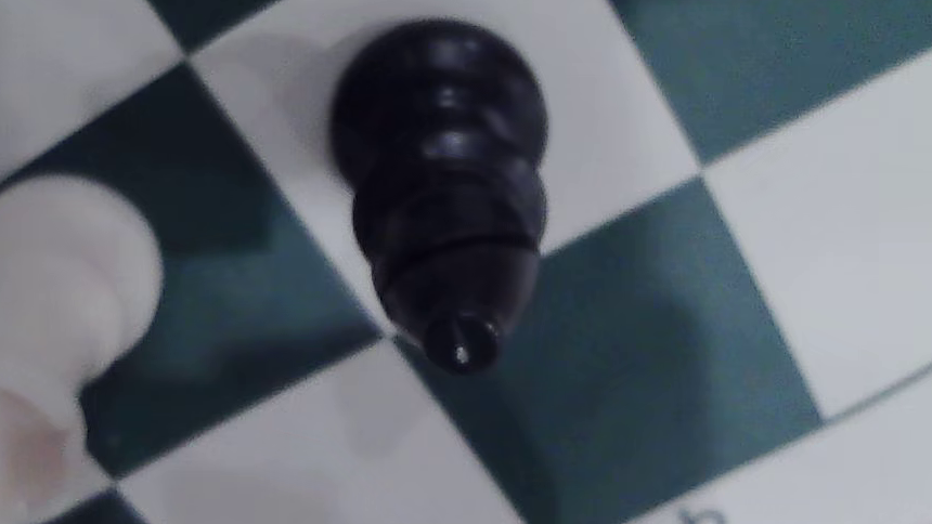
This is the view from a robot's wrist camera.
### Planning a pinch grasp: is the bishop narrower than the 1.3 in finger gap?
Yes.

